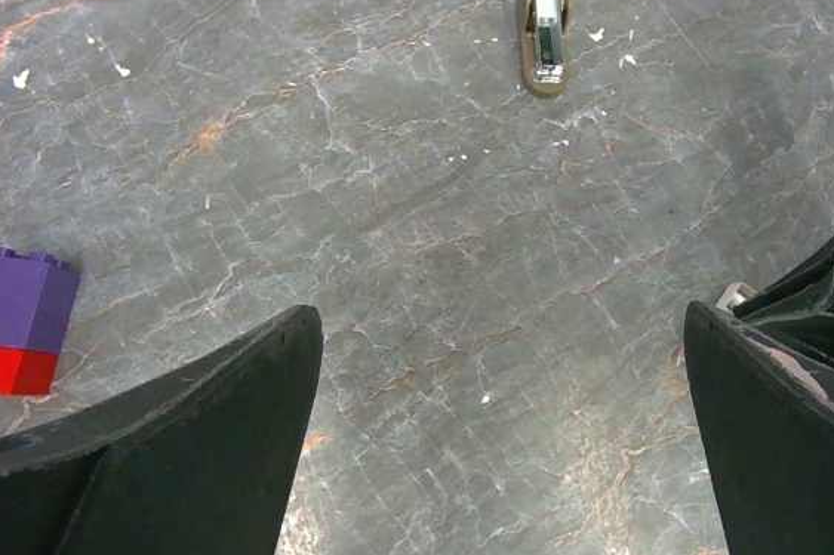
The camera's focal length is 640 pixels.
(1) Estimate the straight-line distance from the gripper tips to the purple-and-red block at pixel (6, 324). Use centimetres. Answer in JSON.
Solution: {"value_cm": 24.2}
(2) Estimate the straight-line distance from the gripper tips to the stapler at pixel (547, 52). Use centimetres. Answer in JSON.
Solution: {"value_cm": 25.4}
